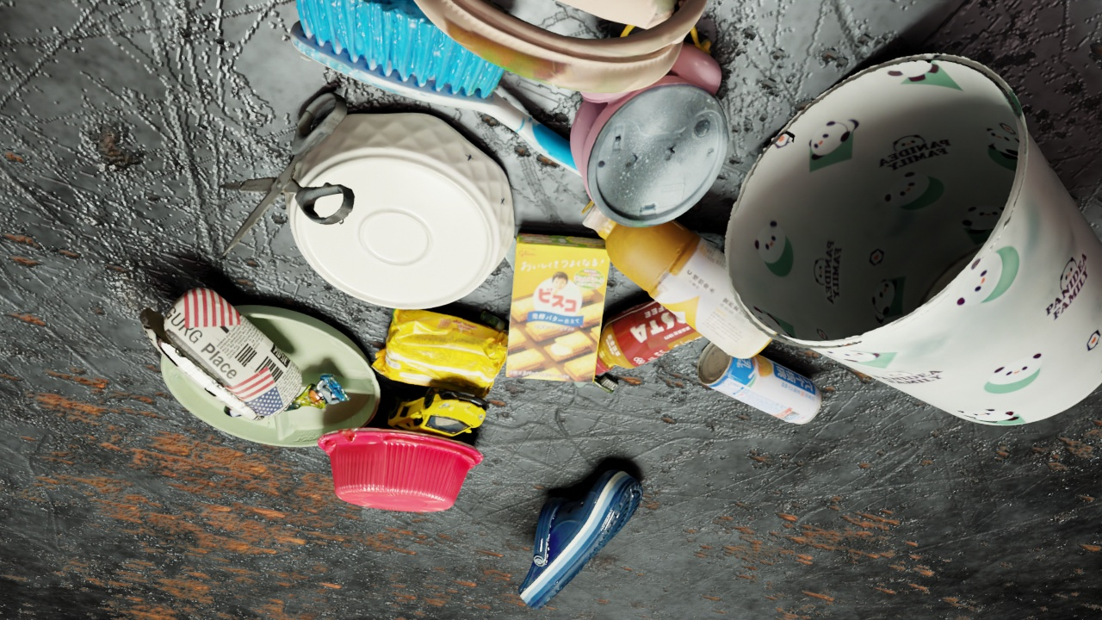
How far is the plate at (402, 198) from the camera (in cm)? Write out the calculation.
Opposite edges: (286, 210), (513, 210)
Real span ≈ 19.9 cm
Span in the image = 513 − 286 = 227 px
Focal length ≈ 790 px
Distance from the camera = focal length × real span / span in the image = 790 × 19.9 / 227 = 69.3 cm
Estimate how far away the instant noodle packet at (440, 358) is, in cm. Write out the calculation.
Opposite edges: (386, 338), (505, 362)
Real span ≈ 12.5 cm
Span in the image = √((505 − 386)² + (362 − 338)²) = 121 px
Distance from the camera = focal length × real span / span in the image = 790 × 12.5 / 121 = 81.6 cm
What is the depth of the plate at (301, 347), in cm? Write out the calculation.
Opposite edges: (161, 357), (376, 411)
Real span ≈ 24.3 cm
Span in the image = √((376 − 161)² + (411 − 357)²) = 222 px
Distance from the camera = focal length × real span / span in the image = 790 × 24.3 / 222 = 86.5 cm
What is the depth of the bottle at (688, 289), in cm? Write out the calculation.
Opposite edges: (587, 204), (771, 340)
Real span ≈ 19.9 cm
Span in the image = √((771 − 587)² + (340 − 204)²) = 229 px
Distance from the camera = focal length × real span / span in the image = 790 × 19.9 / 229 = 68.7 cm
